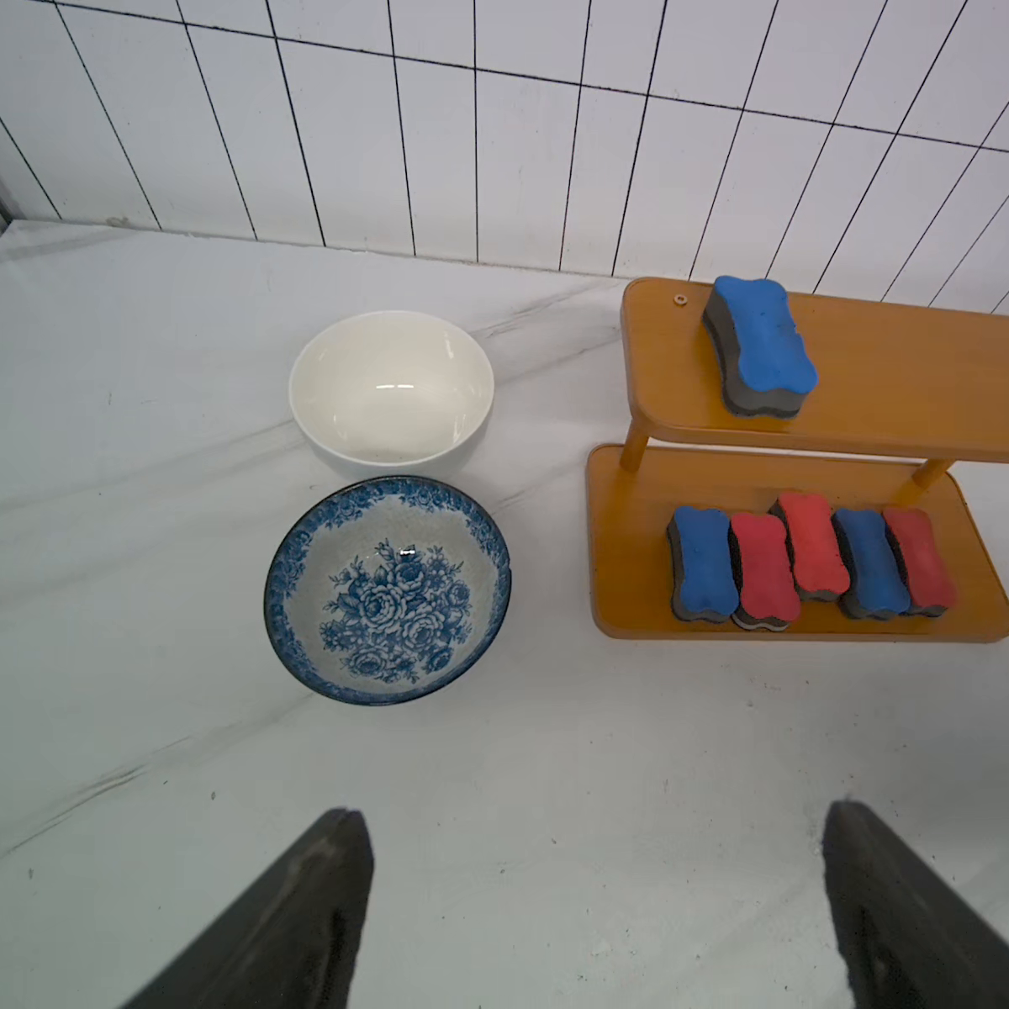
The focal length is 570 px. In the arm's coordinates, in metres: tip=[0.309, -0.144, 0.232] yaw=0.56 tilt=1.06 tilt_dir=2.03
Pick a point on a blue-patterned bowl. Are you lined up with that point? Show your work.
Blue-patterned bowl: pixel (388, 589)
Where the gripper would land if it went straight down: (497, 878)
Error right in the picture: about -0.074 m
Error up in the picture: about 0.134 m
Picture right, in the arm's axes = (cos(yaw), sin(yaw)) = (cos(0.56), sin(0.56)) = (0.847, 0.531)
Picture up, in the arm's axes = (-sin(yaw), cos(yaw)) = (-0.531, 0.847)
Move = error right * picture right + error up * picture up = -0.074 * (0.847, 0.531) + 0.134 * (-0.531, 0.847) = (-0.134, 0.074) m
Target = tip + move = (0.309, -0.144) + (-0.134, 0.074) = (0.175, -0.070) m
Length of the move = sqrt((-0.134)^2 + 0.074^2) = 0.153 m
Lined up (within 0.02 m)? 0.153 >= 0.02, so no
